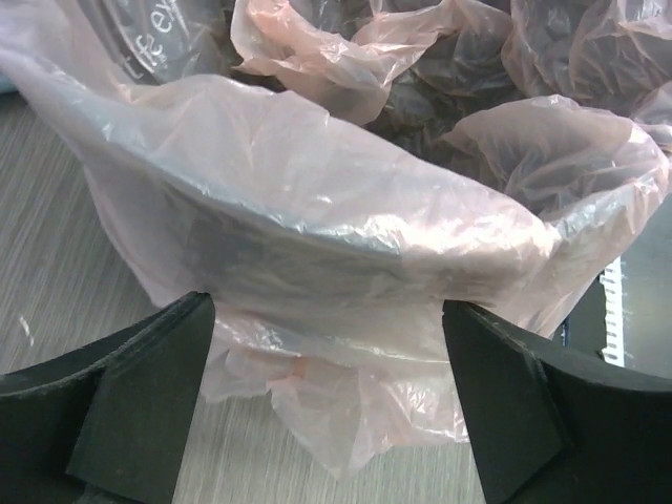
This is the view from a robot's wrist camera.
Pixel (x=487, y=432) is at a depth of 109mm.
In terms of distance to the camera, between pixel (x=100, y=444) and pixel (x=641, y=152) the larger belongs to pixel (x=641, y=152).
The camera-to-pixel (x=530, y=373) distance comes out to 85mm.
